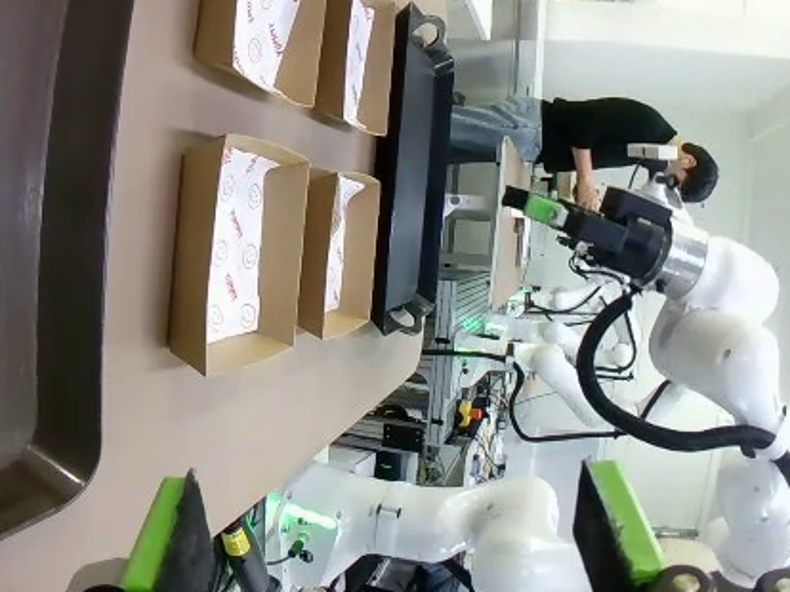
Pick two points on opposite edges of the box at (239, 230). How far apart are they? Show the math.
Real size ~ 15.6 cm
Opposite edges: (229, 369), (247, 138)
Size in the image = sqrt((247 - 229)**2 + (369 - 138)**2) = 232 px
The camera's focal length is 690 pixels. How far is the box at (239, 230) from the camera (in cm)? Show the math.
Depth = focal length * real size / size in the image = 690 * 15.6 / 232 = 46.4 cm
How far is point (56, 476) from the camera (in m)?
0.277
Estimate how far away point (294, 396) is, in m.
0.599
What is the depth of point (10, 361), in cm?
26.8
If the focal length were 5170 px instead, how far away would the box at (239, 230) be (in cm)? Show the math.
Depth = focal length * real size / size in the image = 5170 * 15.6 / 232 = 347.6 cm
